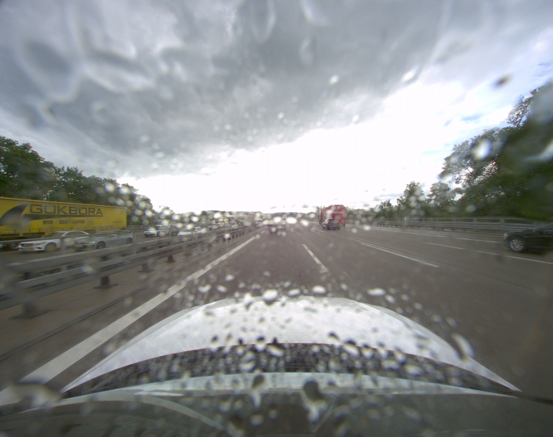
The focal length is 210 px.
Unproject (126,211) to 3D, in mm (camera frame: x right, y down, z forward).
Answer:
(-20763, -760, 27950)

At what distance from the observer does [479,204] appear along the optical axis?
25584 mm

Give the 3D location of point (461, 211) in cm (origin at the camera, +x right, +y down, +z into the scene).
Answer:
(2443, -81, 2787)

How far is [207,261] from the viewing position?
7.30m

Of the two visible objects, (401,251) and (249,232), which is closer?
(401,251)

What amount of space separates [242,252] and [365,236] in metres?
11.1

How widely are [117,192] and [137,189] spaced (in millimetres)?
4788

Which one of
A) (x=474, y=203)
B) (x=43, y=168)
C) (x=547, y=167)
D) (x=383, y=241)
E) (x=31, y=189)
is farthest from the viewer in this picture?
(x=43, y=168)

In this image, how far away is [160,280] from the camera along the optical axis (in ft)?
16.7

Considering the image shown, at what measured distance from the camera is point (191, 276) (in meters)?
5.41

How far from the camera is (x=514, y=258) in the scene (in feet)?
22.8

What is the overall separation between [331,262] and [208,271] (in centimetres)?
381

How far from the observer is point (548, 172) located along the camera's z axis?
641 inches

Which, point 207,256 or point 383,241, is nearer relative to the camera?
point 207,256

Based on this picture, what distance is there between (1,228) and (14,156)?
67.4 ft

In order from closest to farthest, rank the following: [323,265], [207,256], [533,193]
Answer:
[323,265]
[207,256]
[533,193]

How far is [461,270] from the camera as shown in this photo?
18.4 ft

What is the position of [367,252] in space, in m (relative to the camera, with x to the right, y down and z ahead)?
(3.73, 1.50, 8.91)

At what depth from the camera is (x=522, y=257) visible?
7237mm

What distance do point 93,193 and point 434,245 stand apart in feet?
173

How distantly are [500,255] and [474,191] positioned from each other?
27.8m

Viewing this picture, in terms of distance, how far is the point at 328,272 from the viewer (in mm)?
5675

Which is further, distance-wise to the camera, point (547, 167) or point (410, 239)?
point (547, 167)
